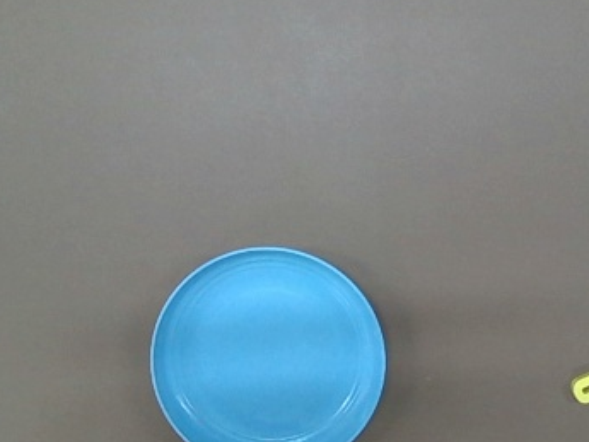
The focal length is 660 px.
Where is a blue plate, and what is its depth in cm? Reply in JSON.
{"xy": [268, 342], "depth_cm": 57.4}
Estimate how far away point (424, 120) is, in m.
0.557
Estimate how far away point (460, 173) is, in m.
0.562
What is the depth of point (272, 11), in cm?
54.7
